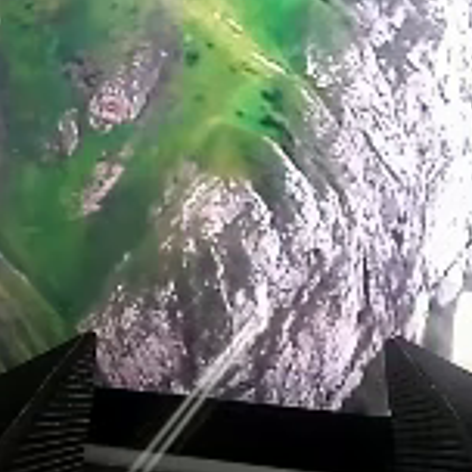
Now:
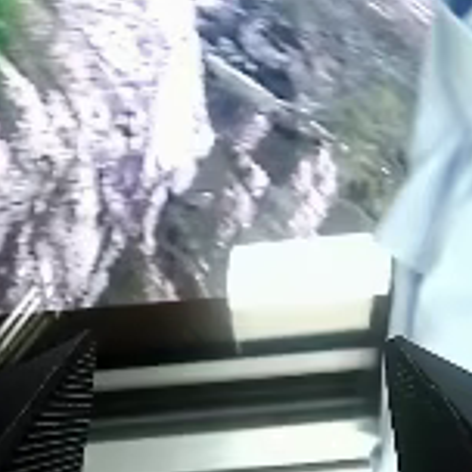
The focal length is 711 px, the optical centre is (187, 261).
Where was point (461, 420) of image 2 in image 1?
on the gripper
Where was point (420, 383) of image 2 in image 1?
on the gripper
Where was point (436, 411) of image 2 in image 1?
on the gripper
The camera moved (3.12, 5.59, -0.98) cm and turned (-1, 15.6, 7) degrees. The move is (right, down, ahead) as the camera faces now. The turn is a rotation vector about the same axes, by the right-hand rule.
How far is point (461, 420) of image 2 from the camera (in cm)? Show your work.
Match in image 1: it moves with the camera, so can't triangulate
Estimated depth ≈ 13.7 cm
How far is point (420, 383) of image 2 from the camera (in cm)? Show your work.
Match in image 1: it moves with the camera, so can't triangulate
Estimated depth ≈ 15.1 cm
